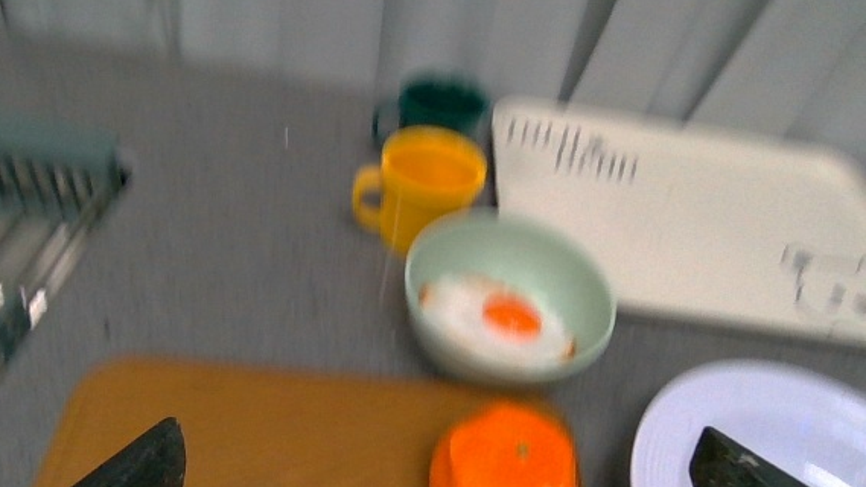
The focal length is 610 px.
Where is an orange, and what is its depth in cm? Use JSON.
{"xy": [503, 467], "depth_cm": 28.1}
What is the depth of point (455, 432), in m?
0.296
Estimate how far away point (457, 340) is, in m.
0.377
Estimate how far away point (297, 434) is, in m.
0.343
